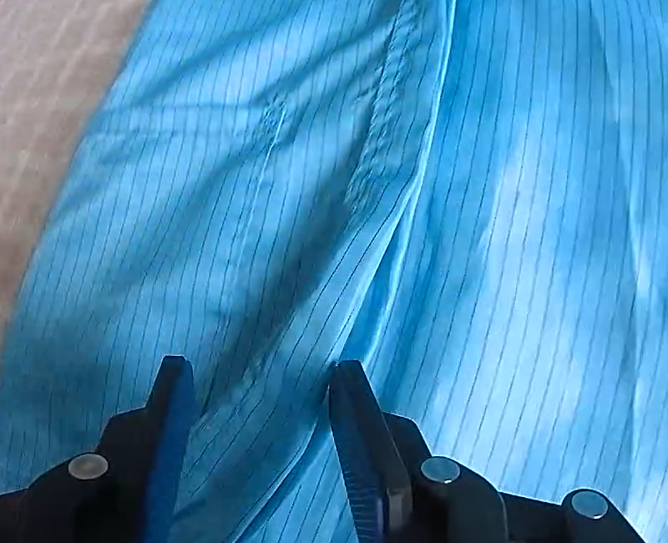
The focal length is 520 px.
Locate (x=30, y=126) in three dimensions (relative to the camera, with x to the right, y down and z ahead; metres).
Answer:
(-0.190, -0.091, 0.276)

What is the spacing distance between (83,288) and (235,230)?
0.222 ft

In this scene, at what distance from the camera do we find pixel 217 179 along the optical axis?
0.602 feet

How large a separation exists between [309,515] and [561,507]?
81 mm

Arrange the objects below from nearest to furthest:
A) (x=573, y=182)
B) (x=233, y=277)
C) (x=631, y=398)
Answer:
(x=631, y=398) → (x=573, y=182) → (x=233, y=277)

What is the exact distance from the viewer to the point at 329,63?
0.184 metres

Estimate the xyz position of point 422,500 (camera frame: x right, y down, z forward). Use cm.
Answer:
(1.6, 3.8, 8.0)

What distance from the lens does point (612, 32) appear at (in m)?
0.152

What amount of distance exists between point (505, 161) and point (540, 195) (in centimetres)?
1.6

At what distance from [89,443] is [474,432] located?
0.426ft

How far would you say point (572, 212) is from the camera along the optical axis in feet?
0.466

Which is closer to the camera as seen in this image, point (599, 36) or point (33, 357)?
point (599, 36)

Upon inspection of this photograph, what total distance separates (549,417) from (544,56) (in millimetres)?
117

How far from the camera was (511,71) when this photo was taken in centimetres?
16.1

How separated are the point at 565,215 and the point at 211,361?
0.119m

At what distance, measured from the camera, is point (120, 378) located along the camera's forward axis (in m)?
0.169

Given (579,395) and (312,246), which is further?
(312,246)

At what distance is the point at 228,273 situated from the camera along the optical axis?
0.173m

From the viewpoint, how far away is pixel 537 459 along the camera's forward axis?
12.6 cm

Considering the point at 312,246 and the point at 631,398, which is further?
the point at 312,246

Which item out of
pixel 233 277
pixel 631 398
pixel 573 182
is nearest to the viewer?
pixel 631 398

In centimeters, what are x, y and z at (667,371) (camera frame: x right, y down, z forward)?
(9.4, 2.9, 12.0)

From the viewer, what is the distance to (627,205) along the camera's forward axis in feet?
0.449
